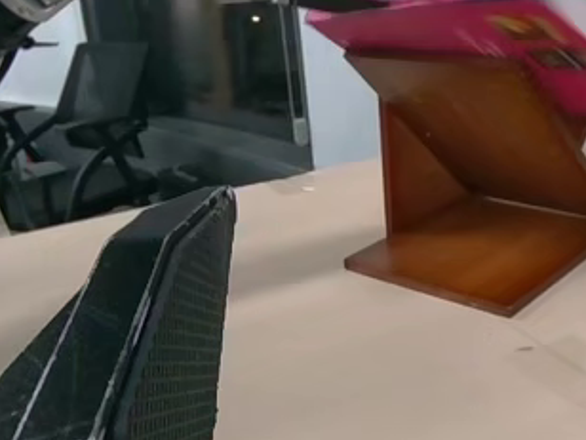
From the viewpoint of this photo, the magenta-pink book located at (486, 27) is 17 in away.
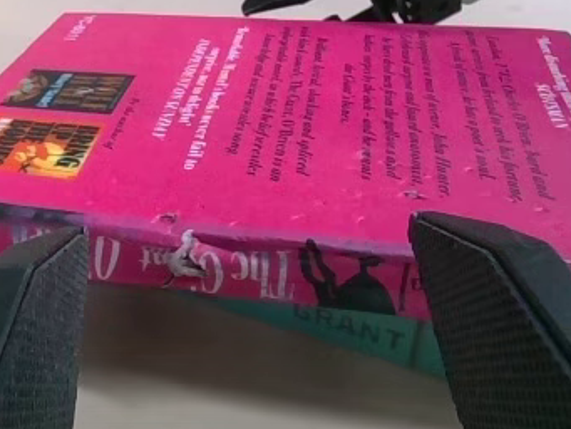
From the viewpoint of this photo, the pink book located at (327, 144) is 9 in away.
